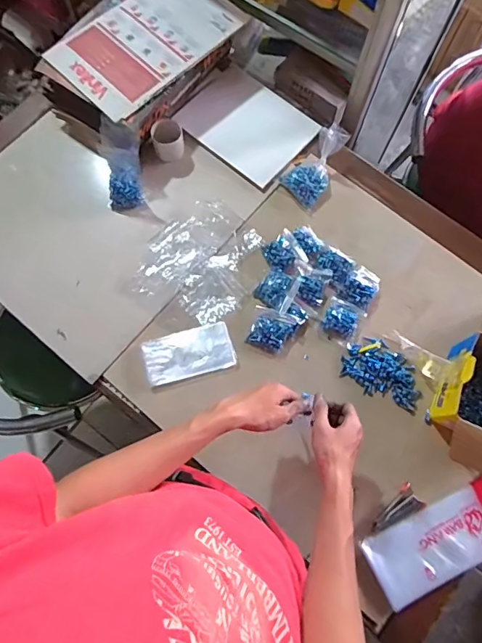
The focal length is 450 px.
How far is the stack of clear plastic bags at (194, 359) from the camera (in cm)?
80.4
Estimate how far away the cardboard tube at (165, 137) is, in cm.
88.5
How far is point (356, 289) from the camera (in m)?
0.819
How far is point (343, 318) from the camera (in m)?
0.800
